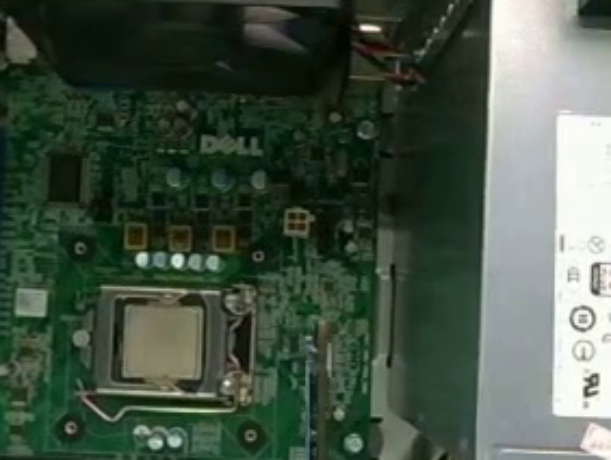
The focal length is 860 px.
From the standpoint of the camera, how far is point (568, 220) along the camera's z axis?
0.226 meters

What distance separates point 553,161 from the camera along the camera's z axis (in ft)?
0.747

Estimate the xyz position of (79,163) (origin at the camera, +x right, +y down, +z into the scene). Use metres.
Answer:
(-0.095, -0.028, 0.359)

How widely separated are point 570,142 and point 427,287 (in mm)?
86

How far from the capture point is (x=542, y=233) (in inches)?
8.88

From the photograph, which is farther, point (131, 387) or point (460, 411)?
point (131, 387)

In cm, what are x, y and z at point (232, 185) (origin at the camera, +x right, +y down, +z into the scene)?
(-3.1, -1.8, 36.4)

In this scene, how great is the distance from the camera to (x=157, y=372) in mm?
348

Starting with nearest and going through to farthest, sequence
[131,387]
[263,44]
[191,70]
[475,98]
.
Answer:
1. [475,98]
2. [263,44]
3. [191,70]
4. [131,387]

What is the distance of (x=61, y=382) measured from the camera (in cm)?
35.1

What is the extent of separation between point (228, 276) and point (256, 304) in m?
0.017

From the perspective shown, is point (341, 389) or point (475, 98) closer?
point (475, 98)

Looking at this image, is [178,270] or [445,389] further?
[178,270]

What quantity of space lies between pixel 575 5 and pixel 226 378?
20.0 cm

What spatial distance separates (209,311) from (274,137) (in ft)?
0.257

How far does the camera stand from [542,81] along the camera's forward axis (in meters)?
0.230

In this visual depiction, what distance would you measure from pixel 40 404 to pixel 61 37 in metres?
0.164

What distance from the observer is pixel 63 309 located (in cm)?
35.4

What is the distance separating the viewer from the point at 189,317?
1.153 ft

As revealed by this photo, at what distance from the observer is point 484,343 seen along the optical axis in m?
0.222

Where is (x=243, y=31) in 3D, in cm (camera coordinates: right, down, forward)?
(-1.9, -6.0, 26.5)

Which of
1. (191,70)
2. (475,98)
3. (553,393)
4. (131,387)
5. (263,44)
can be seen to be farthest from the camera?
(131,387)

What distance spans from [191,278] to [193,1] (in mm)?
155
